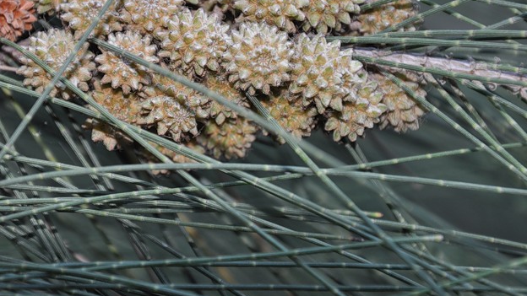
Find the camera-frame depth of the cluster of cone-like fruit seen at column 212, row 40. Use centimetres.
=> Around 16 cm
